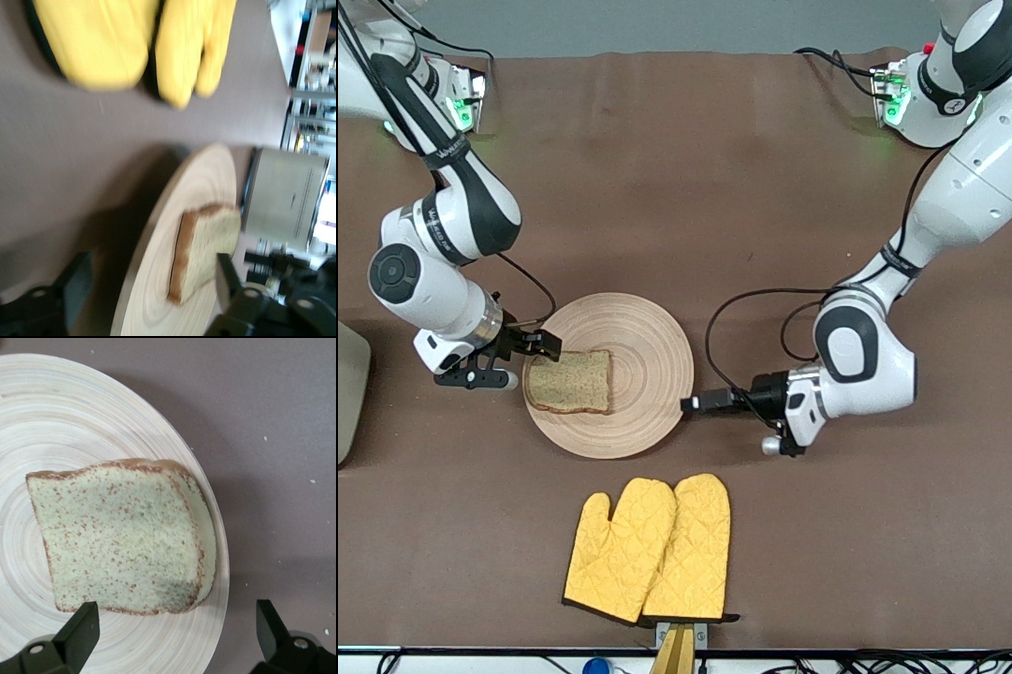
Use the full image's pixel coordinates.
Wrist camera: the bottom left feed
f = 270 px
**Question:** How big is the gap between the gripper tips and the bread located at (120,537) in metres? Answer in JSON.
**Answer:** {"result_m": 0.06}

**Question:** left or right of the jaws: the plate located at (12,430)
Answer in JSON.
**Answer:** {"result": "left"}

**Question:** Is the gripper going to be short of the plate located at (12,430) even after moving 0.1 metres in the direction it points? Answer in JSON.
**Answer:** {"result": false}

